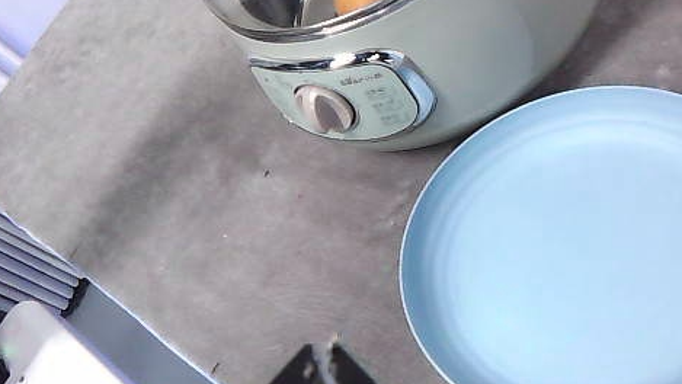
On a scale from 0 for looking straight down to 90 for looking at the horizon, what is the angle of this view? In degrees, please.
41
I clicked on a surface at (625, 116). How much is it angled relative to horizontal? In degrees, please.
45
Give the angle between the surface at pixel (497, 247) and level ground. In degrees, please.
0
